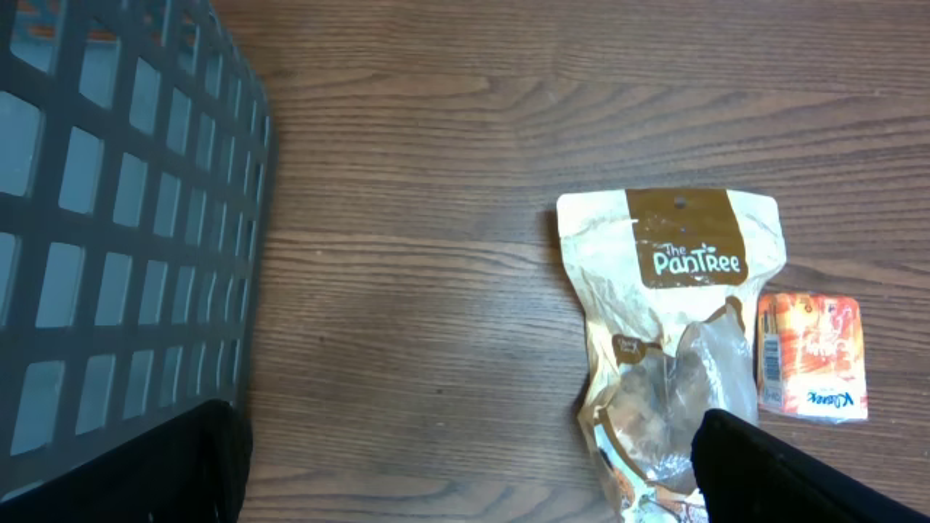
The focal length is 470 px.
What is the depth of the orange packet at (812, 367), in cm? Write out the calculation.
Physical size ≈ 7.5 cm
Edges: (812, 295), (812, 417)
Size in the image = 417 − 295 = 122 px
Depth = focal length × physical size ÷ size in the image = 470 × 7.5 ÷ 122 = 28.9 cm
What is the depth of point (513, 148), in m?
0.339
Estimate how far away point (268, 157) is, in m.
0.319
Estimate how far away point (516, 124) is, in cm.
34.2
